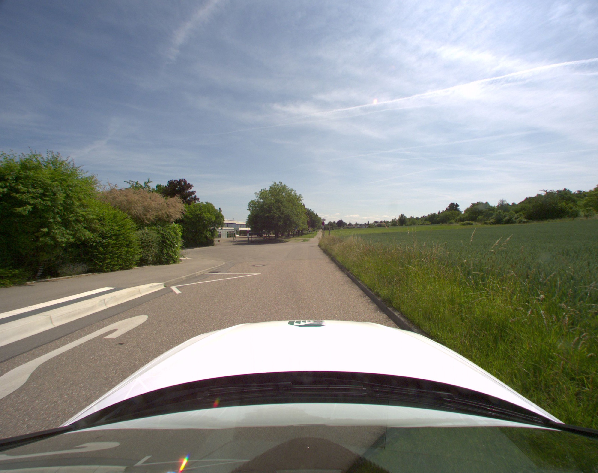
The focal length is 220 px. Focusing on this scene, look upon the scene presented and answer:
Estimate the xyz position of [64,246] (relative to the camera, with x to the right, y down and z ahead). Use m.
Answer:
(-8.98, 0.42, 8.41)

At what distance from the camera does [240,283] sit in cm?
743

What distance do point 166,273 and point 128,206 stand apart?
15.8 ft

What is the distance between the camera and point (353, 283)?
23.7ft

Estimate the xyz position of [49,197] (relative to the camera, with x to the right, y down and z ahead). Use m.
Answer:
(-7.37, -1.08, 6.48)

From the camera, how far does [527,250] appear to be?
5.02 meters

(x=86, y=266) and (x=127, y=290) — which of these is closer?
(x=127, y=290)

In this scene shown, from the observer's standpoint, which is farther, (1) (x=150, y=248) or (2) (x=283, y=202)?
(2) (x=283, y=202)

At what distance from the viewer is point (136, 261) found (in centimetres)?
1066

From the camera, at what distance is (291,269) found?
1043 cm

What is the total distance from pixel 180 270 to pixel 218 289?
13.6ft

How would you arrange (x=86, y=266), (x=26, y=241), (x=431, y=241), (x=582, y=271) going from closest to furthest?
1. (x=582, y=271)
2. (x=26, y=241)
3. (x=86, y=266)
4. (x=431, y=241)

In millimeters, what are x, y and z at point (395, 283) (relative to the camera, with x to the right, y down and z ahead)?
(1977, 1017, 4808)

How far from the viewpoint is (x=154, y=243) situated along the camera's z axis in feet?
37.4

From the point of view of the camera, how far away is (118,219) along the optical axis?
358 inches

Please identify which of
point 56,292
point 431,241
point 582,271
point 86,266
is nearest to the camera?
point 582,271

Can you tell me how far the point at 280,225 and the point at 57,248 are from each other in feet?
139

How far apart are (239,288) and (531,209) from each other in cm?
9261

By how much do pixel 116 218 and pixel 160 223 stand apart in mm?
4102

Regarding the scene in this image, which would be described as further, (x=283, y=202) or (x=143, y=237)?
(x=283, y=202)

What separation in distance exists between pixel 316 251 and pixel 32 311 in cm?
1847

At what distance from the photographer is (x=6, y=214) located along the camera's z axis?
586 cm

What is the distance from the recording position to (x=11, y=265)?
20.8 ft
